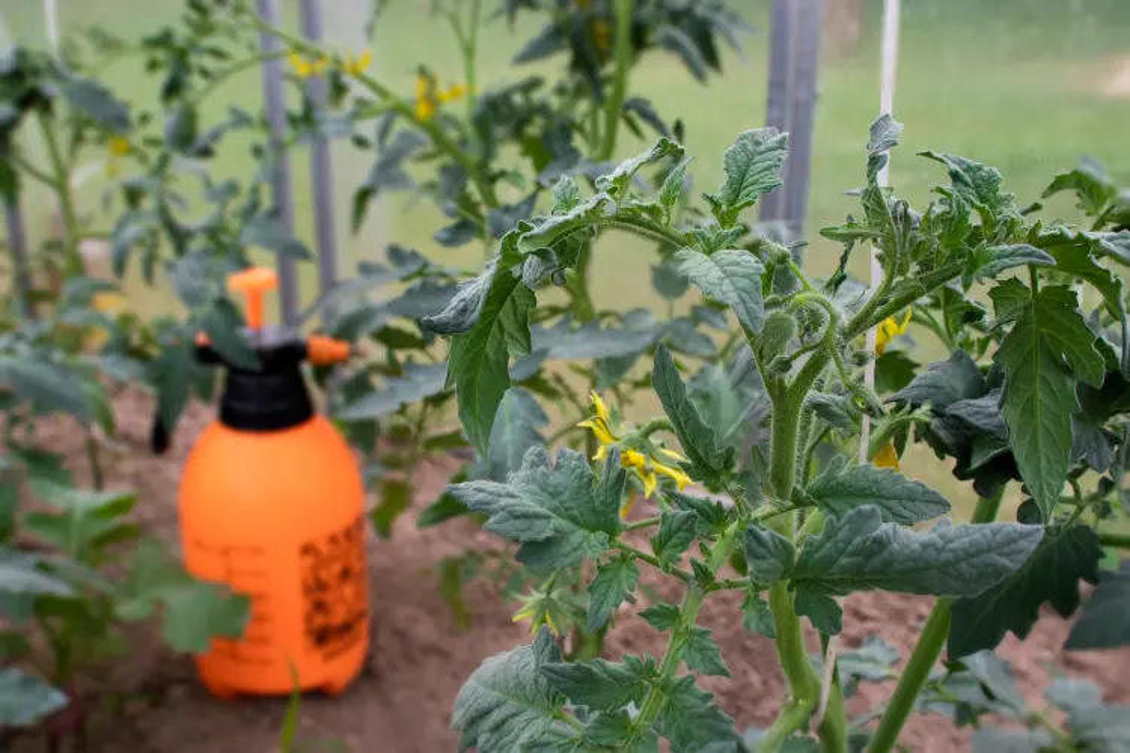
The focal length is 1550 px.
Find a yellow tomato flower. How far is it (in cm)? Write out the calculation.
Position in the image: (632, 455)
Edge pixels: (591, 399), (681, 490)
Span in pixels = √((681 − 591)² + (490 − 399)²) = 128 px
Real span ≈ 5.4 cm
Distance = focal length × real span / span in pixels = 1550 × 5.4 / 128 = 65.4 cm
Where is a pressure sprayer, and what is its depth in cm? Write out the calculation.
Position in the image: (279, 518)
Edge pixels: (255, 268), (291, 690)
Span in pixels = √((291 − 255)² + (690 − 268)²) = 424 px
Real span ≈ 28.7 cm
Distance = focal length × real span / span in pixels = 1550 × 28.7 / 424 = 104.9 cm
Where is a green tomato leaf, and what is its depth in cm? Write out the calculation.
Position in the image: (910, 556)
Edge pixels: (799, 559), (1034, 550)
Span in pixels = √((1034 − 799)² + (559 − 550)²) = 235 px
Real span ≈ 8.9 cm
Distance = focal length × real span / span in pixels = 1550 × 8.9 / 235 = 58.7 cm
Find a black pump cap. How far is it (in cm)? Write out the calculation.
Position in the image: (264, 389)
Edge pixels: (196, 357), (309, 395)
Span in pixels = √((309 − 196)² + (395 − 357)²) = 119 px
Real span ≈ 8.0 cm
Distance = focal length × real span / span in pixels = 1550 × 8.0 / 119 = 104.2 cm
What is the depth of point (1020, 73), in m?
0.856
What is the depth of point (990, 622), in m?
0.684
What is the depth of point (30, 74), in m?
1.252
